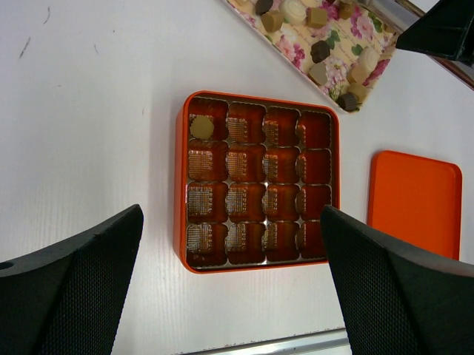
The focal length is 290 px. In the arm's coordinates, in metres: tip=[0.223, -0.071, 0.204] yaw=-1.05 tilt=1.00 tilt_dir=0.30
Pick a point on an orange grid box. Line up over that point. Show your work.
Orange grid box: pixel (179, 186)
Where the gripper would land: (186, 209)
Gap right in the image ≈ -0.005 m
Gap up in the image ≈ 0.024 m
Image right, in the arm's axes = (cos(yaw), sin(yaw)) = (cos(-1.05), sin(-1.05)) = (0.498, -0.867)
Image up, in the arm's axes = (-sin(yaw), cos(yaw)) = (0.867, 0.498)
Move = gap right · image right + gap up · image up = -0.005 · (0.498, -0.867) + 0.024 · (0.867, 0.498) = (0.018, 0.016) m
New position = tip + move = (0.223, -0.071) + (0.018, 0.016) = (0.241, -0.055) m
Distance to move = √(0.018² + 0.016²) = 0.024 m
Lined up already (within 0.02 m)? 0.024 ≥ 0.02, so no
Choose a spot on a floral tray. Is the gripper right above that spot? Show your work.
Floral tray: pixel (290, 46)
Where the gripper would land: (186, 209)
Gap right in the image ≈ 0.143 m
Gap up in the image ≈ 0.213 m
Image right, in the arm's axes = (cos(yaw), sin(yaw)) = (cos(-1.05), sin(-1.05)) = (0.498, -0.867)
Image up, in the arm's axes = (-sin(yaw), cos(yaw)) = (0.867, 0.498)
Move = gap right · image right + gap up · image up = 0.143 · (0.498, -0.867) + 0.213 · (0.867, 0.498) = (0.256, -0.018) m
New position = tip + move = (0.223, -0.071) + (0.256, -0.018) = (0.479, -0.089) m
Distance to move = √(0.256² + (-0.018)²) = 0.257 m
Lined up (within 0.02 m)? 0.257 ≥ 0.02, so no
